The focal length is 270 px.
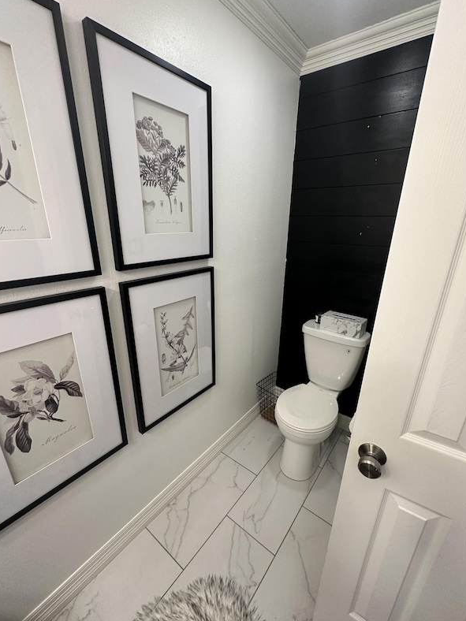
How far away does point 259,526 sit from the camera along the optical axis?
1379mm

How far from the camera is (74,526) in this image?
1.07m

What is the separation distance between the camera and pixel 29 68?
0.70m

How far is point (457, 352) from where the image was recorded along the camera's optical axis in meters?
0.55

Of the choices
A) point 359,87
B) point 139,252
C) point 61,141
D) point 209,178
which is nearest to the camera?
point 61,141

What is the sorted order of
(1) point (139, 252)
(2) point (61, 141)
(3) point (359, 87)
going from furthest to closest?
(3) point (359, 87) > (1) point (139, 252) > (2) point (61, 141)

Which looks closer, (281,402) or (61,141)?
(61,141)

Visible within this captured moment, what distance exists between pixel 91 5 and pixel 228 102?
0.62 metres

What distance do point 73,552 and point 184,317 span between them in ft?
3.47

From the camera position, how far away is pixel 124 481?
1226 mm

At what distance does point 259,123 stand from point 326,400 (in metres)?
1.63

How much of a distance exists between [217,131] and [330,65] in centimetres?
94

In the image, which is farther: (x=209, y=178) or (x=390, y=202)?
(x=390, y=202)

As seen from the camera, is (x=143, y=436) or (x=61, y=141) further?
(x=143, y=436)

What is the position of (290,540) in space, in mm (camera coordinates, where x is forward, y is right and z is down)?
(1320, 285, 1143)

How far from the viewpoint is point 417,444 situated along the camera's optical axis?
0.64 meters

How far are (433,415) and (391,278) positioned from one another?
0.33 meters

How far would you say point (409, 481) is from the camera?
0.67 metres

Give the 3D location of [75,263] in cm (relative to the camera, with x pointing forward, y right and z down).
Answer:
(87, -50, -15)

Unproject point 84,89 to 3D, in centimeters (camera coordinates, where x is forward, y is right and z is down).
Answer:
(82, -44, -66)

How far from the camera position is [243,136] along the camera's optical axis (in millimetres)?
1400

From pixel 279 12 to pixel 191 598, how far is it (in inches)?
105

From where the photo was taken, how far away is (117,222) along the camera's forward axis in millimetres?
945
